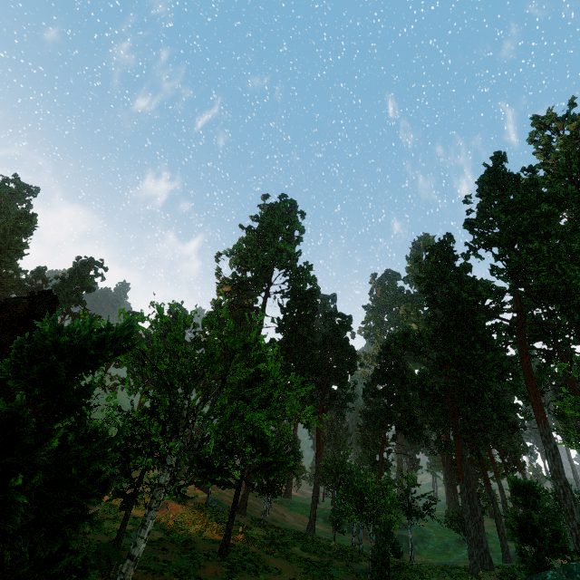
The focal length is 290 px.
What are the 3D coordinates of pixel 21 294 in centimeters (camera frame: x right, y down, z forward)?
(-4665, 71, 5034)

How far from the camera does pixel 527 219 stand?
2931cm

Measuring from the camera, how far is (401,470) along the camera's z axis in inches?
1246

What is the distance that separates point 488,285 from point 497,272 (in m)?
4.36

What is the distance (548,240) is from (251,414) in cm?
3494

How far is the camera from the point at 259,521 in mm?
30000

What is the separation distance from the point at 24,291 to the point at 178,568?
57306 mm

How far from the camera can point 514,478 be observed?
14.0m

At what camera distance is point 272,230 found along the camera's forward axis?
176 feet

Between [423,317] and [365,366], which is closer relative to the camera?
[423,317]

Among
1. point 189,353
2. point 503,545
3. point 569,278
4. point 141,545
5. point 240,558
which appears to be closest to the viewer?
point 141,545

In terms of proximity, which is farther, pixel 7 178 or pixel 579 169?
pixel 7 178

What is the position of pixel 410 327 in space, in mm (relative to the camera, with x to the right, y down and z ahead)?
(30278, 9483, 73125)

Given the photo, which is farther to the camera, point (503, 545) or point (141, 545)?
point (503, 545)

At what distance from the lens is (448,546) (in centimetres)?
3788

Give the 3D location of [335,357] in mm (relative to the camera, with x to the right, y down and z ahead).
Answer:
(7358, 10855, 46625)

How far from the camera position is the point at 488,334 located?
102ft

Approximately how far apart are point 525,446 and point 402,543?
46949 mm

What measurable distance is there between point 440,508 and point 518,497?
74490 mm

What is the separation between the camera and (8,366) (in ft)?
10.2

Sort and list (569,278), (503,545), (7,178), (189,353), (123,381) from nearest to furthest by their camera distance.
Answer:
(189,353)
(569,278)
(503,545)
(123,381)
(7,178)

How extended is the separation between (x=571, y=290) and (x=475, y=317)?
8243 mm

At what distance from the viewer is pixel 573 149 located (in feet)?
119
